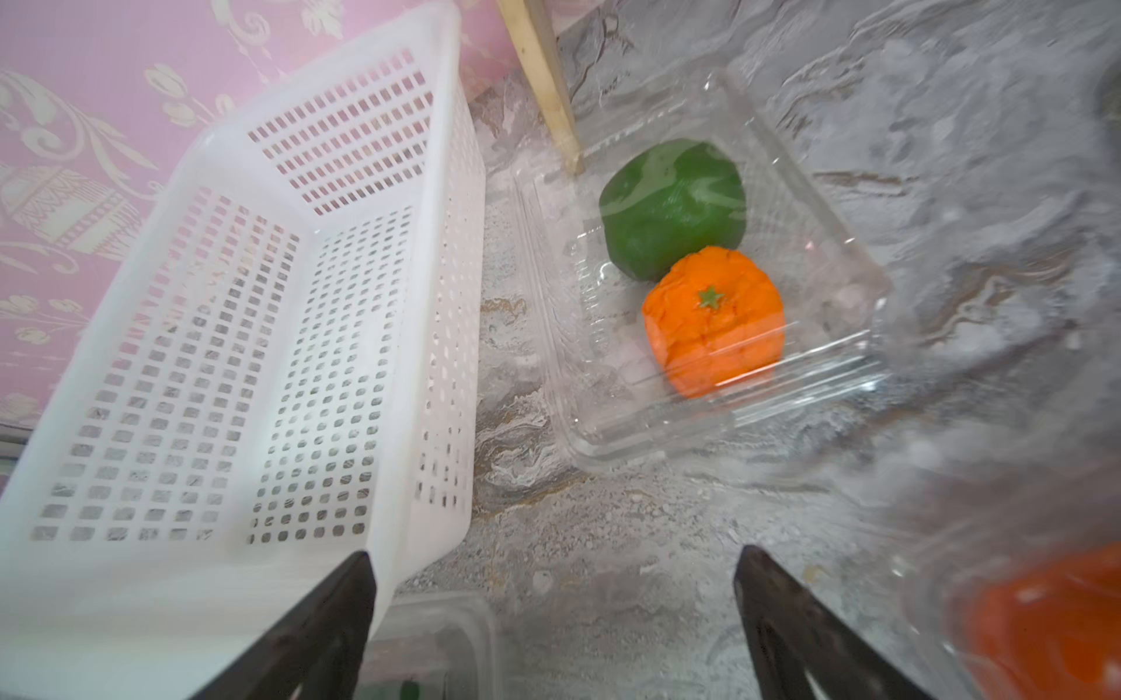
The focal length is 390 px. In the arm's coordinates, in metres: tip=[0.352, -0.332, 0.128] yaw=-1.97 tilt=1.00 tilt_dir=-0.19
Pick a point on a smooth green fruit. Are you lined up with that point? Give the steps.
Smooth green fruit: at (674, 206)
Spot straight below the gripper: (628, 568)
Gap right in the image ≈ 0.046 m
Gap up in the image ≈ 0.144 m
Image right, in the arm's axes = (cos(yaw), sin(yaw)) = (cos(-1.97), sin(-1.97)) = (-0.389, -0.921)
Image up, in the arm's axes = (-sin(yaw), cos(yaw)) = (0.921, -0.389)
Move = gap right × image right + gap up × image up = 0.046 × (-0.389, -0.921) + 0.144 × (0.921, -0.389) = (0.115, -0.098) m
Goal = tip + move = (0.352, -0.332) + (0.115, -0.098) = (0.467, -0.430) m
Length of the move = √(0.115² + (-0.098)²) = 0.151 m
Lined up (within 0.02 m)? 0.151 ≥ 0.02, so no
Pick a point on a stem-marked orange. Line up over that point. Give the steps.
Stem-marked orange: at (712, 321)
Spot straight below the gripper: (628, 568)
Gap right in the image ≈ 0.052 m
Gap up in the image ≈ 0.087 m
Image right, in the arm's axes = (cos(yaw), sin(yaw)) = (cos(-1.97), sin(-1.97)) = (-0.389, -0.921)
Image up, in the arm's axes = (-sin(yaw), cos(yaw)) = (0.921, -0.389)
Move = gap right × image right + gap up × image up = 0.052 × (-0.389, -0.921) + 0.087 × (0.921, -0.389) = (0.060, -0.082) m
Goal = tip + move = (0.352, -0.332) + (0.060, -0.082) = (0.412, -0.414) m
Length of the move = √(0.060² + (-0.082)²) = 0.102 m
Lined up already (within 0.02 m)? 0.102 ≥ 0.02, so no
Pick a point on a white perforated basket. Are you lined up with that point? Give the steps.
White perforated basket: at (242, 303)
Spot straight below the gripper: (628, 568)
Gap right in the image ≈ -0.297 m
Gap up in the image ≈ 0.183 m
Image right, in the arm's axes = (cos(yaw), sin(yaw)) = (cos(-1.97), sin(-1.97)) = (-0.389, -0.921)
Image up, in the arm's axes = (-sin(yaw), cos(yaw)) = (0.921, -0.389)
Move = gap right × image right + gap up × image up = -0.297 × (-0.389, -0.921) + 0.183 × (0.921, -0.389) = (0.284, 0.202) m
Goal = tip + move = (0.352, -0.332) + (0.284, 0.202) = (0.636, -0.130) m
Length of the move = √(0.284² + 0.202²) = 0.349 m
Lined up (within 0.02 m)? 0.349 ≥ 0.02, so no
